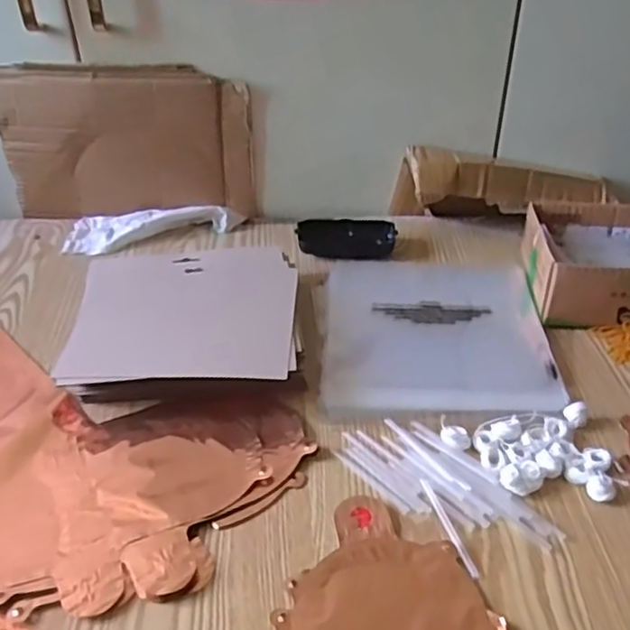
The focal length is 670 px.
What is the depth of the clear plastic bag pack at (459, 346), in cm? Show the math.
Edge pixels: (320, 379), (562, 379)
Actual span ≈ 23.2 cm
Apparent span = 562 − 320 = 242 px
Distance = focal length × actual span ÷ apparent span = 670 × 23.2 ÷ 242 = 64.2 cm
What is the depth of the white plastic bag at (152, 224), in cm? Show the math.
Edge pixels: (65, 239), (245, 218)
Actual span ≈ 20.9 cm
Apparent span = √((245 − 65)² + (239 − 218)²) = 181 px
Distance = focal length × actual span ÷ apparent span = 670 × 20.9 ÷ 181 = 77.4 cm
